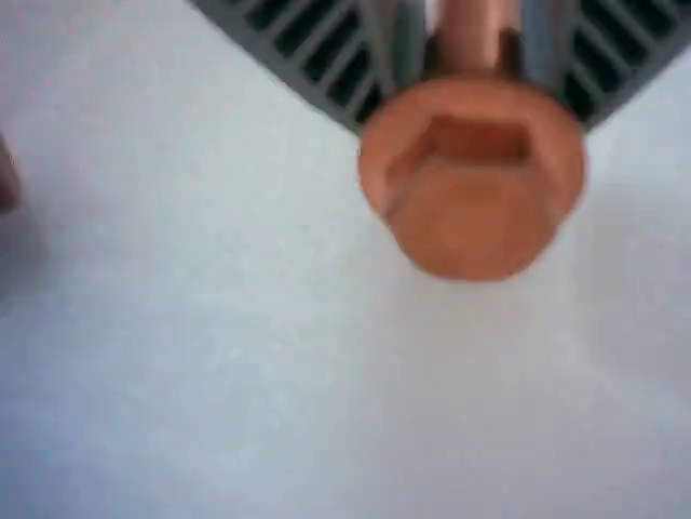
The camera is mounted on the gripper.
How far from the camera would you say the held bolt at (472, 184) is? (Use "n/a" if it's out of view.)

5.8 centimetres.

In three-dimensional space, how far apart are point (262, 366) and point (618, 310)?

10.7 centimetres.

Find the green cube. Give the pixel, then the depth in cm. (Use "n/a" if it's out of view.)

n/a

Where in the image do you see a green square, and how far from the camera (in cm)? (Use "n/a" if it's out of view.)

n/a

